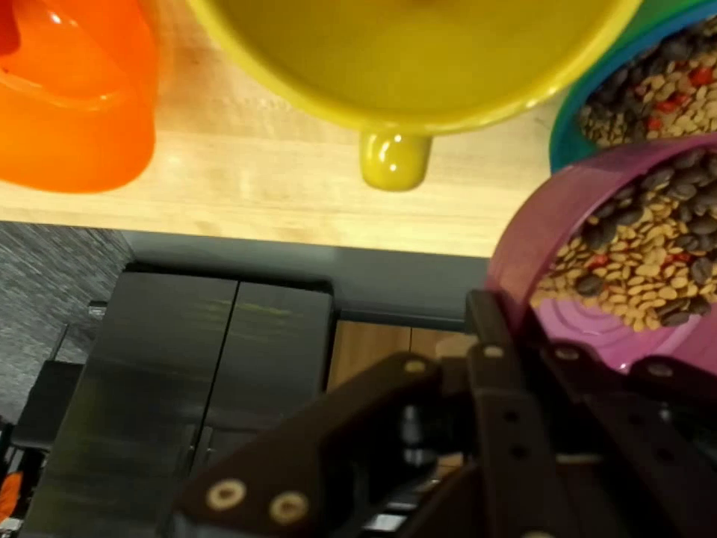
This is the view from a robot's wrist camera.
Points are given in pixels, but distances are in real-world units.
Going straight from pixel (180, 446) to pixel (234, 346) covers 0.44 m.
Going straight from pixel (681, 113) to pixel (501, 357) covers 0.16 m.
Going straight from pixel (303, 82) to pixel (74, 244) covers 2.57 m.
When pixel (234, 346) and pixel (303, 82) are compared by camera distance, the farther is pixel (234, 346).
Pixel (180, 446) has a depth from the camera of 2.07 m.
